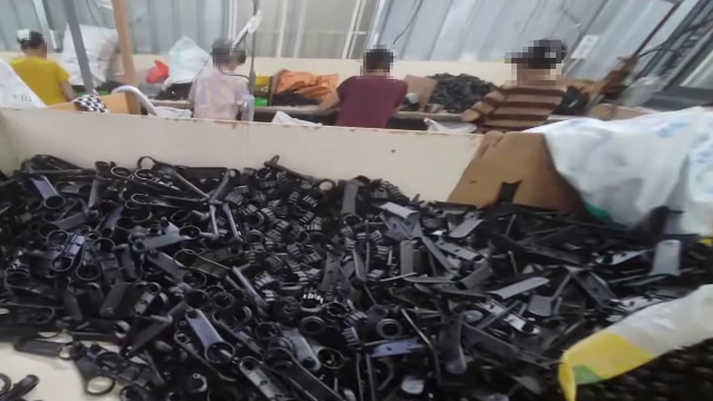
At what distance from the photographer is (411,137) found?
607 millimetres

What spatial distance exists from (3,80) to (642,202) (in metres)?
1.083

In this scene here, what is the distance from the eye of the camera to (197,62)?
8.315ft

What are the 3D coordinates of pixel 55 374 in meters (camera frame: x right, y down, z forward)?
(-0.328, 0.256, 0.271)

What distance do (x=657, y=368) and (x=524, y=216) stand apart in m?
0.289

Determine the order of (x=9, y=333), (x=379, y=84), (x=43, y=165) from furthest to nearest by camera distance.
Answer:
1. (x=379, y=84)
2. (x=43, y=165)
3. (x=9, y=333)

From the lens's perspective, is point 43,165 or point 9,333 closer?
point 9,333

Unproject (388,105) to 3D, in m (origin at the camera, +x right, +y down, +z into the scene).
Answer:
(0.130, -0.708, 2.499)

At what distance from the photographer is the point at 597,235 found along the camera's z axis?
0.608 meters

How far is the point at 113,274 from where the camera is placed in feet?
1.224

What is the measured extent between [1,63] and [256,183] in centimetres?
60.9

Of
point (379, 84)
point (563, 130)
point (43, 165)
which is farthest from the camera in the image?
point (379, 84)

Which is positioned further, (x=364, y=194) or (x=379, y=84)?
(x=379, y=84)

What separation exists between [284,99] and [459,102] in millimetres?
1204

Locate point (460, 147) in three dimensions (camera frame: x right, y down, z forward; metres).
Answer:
(0.131, -0.092, 0.634)

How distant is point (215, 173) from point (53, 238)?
28.4 cm

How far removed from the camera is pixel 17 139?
48.4cm

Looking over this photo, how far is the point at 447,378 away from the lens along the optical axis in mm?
373

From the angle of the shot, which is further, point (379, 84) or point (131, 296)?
point (379, 84)

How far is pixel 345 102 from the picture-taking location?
2.441 meters

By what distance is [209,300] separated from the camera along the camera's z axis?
0.376 m

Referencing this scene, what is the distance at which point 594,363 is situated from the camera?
1.279ft

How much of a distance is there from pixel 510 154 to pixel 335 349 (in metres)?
0.448
